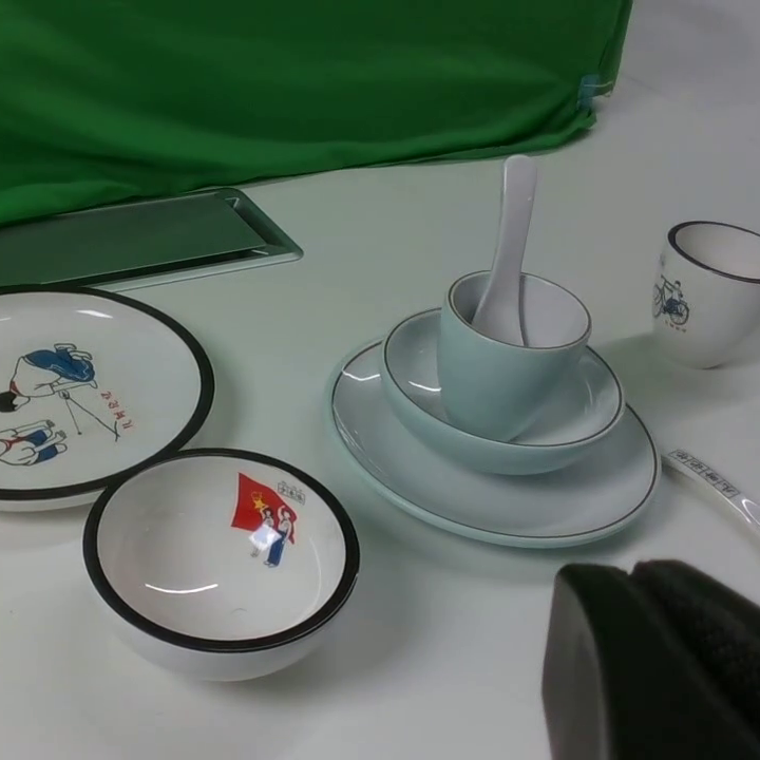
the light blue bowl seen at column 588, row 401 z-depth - 0.516 metres
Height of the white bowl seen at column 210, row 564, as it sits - 0.055 metres
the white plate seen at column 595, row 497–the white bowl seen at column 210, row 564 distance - 0.211 metres
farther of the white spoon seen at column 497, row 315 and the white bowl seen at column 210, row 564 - the white spoon
